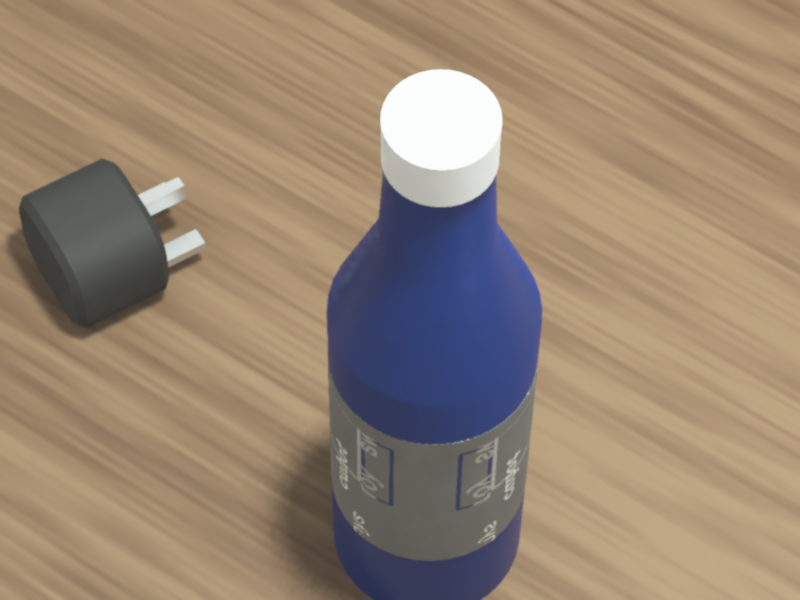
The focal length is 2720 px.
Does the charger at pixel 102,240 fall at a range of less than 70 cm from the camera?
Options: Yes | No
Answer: No
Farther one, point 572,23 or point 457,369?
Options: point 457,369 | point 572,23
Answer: point 572,23
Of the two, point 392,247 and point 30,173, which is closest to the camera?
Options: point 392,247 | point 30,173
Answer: point 392,247
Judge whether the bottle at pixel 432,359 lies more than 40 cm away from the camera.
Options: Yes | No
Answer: Yes
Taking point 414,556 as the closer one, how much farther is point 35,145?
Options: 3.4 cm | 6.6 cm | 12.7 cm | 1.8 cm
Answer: 12.7 cm
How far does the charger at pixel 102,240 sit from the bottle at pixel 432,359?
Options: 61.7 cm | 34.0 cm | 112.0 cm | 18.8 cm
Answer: 18.8 cm
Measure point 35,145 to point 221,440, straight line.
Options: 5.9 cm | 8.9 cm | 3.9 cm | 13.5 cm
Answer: 13.5 cm
